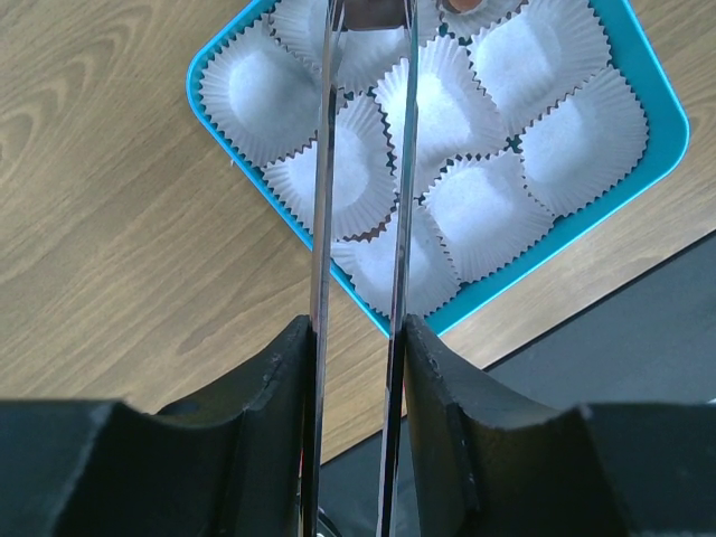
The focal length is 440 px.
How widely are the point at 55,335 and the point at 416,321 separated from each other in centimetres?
27.8

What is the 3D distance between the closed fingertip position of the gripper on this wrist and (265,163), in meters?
0.125

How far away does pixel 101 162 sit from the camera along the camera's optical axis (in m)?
0.262

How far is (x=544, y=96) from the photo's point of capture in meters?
0.242

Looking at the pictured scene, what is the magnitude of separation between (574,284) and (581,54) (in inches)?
5.66

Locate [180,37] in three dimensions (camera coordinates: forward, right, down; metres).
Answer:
(0.243, -0.102, -0.131)

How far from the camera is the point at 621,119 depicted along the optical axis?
240 millimetres

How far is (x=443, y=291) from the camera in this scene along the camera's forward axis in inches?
10.49

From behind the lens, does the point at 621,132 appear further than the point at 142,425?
Yes

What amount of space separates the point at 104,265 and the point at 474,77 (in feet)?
0.827

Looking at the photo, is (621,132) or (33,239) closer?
(621,132)

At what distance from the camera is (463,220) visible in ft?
0.879

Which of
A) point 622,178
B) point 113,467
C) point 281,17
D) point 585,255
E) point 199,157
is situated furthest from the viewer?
point 585,255

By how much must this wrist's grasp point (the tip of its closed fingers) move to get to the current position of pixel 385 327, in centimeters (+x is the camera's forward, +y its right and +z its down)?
(9.8, 1.5, 1.3)

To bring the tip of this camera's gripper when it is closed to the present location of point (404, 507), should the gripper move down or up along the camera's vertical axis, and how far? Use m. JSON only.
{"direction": "down", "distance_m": 0.170}

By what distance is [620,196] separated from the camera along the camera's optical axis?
9.00 inches

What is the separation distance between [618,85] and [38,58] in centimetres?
31.9

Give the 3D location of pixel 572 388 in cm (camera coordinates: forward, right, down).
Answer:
(31.8, 15.4, 8.6)

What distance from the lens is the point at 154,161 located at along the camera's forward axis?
10.33 inches

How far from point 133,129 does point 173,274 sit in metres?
0.092

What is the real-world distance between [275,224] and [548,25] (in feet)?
0.624

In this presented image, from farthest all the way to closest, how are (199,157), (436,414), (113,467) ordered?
(199,157)
(436,414)
(113,467)

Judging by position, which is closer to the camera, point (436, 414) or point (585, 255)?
point (436, 414)

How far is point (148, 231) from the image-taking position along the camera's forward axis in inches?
10.84

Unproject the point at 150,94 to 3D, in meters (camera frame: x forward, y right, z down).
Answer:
(0.251, -0.122, -0.103)

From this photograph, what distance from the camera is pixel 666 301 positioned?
299 mm

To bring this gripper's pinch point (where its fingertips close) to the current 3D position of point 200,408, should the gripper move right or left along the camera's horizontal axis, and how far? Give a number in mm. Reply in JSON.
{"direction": "left", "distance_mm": 25}
